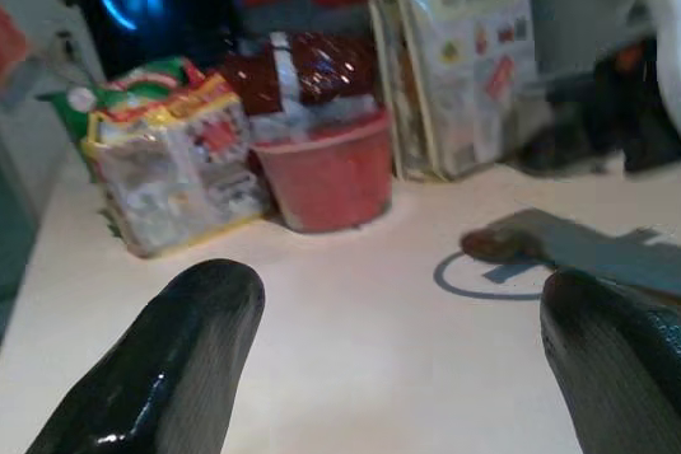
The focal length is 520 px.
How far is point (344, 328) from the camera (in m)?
0.310
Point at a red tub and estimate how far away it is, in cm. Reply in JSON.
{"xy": [330, 179], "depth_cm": 43.0}
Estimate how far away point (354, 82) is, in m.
0.515
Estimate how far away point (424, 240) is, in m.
0.401
